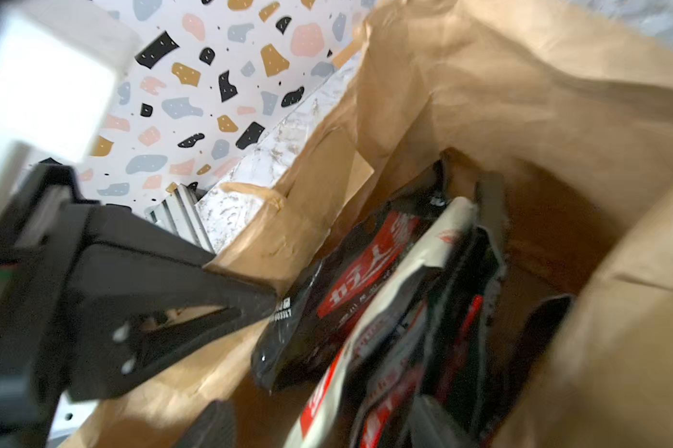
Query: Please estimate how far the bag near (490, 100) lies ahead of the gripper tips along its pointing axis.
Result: About 0.101 m.
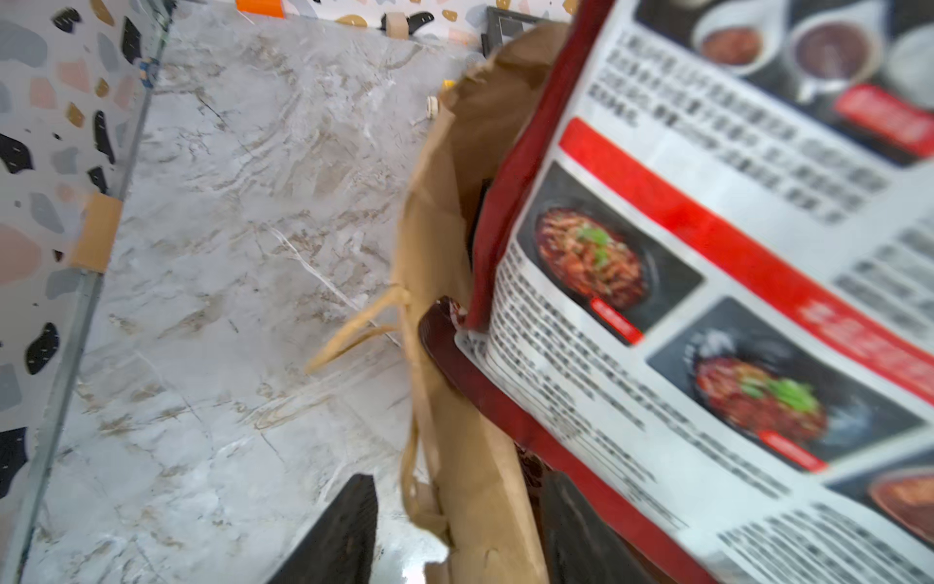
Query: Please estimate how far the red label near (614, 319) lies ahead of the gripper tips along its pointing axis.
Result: About 0.010 m.
